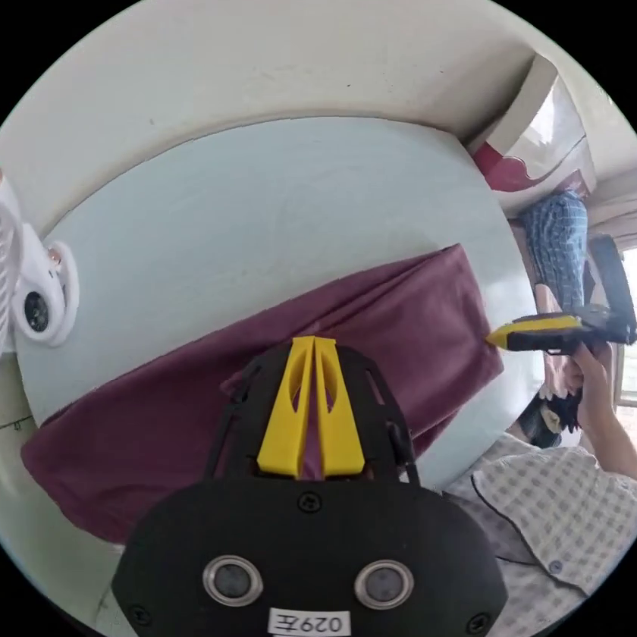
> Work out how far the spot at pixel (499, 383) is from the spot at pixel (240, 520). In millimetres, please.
444 millimetres
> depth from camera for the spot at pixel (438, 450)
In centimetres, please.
25 centimetres
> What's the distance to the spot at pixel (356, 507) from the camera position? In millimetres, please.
40 millimetres
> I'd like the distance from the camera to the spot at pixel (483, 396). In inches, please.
11 inches
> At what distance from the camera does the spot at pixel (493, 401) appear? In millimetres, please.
288 millimetres
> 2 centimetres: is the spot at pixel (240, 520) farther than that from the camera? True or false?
true
